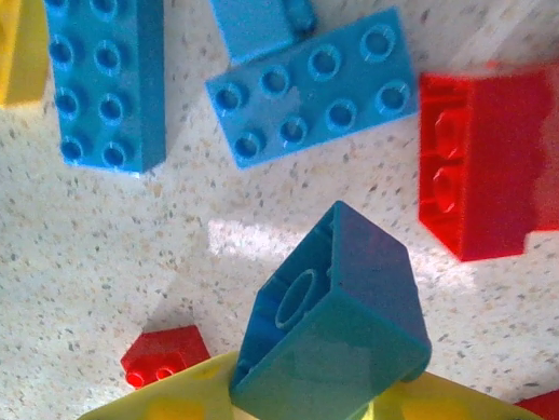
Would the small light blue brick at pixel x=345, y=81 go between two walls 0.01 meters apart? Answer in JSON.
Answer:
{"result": false}
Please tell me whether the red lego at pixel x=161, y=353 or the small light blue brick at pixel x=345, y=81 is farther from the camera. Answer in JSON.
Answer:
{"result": "red lego"}
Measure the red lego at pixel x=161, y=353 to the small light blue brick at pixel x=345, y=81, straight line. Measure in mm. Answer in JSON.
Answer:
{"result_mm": 138}
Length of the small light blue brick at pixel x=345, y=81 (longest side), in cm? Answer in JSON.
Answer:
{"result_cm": 6.2}
